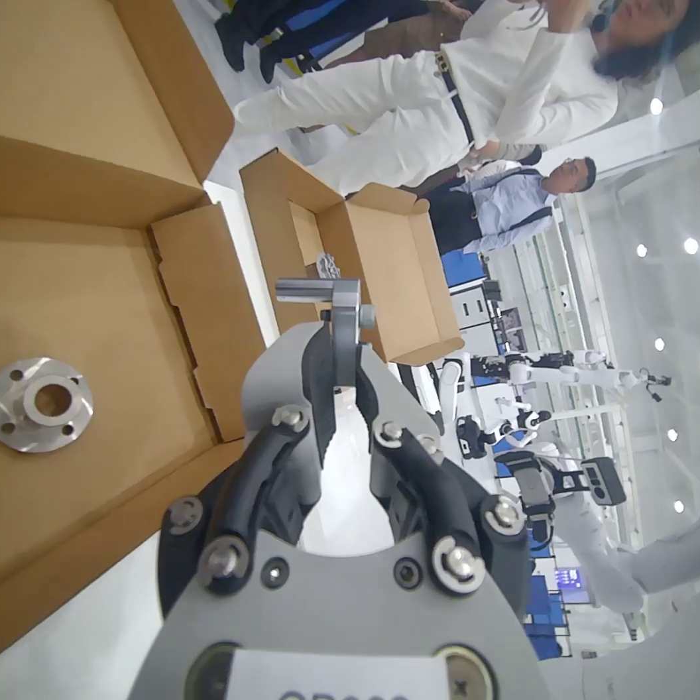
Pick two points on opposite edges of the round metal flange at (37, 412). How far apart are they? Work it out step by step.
Physical size ≈ 5.6 cm
Endpoints: (37, 358), (37, 452)
Size in pixels = 452 - 358 = 94 px
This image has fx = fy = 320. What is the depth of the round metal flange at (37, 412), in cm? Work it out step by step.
Distance from the camera = focal length * physical size / size in pixels = 320 * 5.6 / 94 = 19.1 cm
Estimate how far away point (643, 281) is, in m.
3.93
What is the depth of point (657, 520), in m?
3.95
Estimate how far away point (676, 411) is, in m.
3.85
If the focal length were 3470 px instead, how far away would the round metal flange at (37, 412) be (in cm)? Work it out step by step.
Distance from the camera = focal length * physical size / size in pixels = 3470 * 5.6 / 94 = 206.7 cm
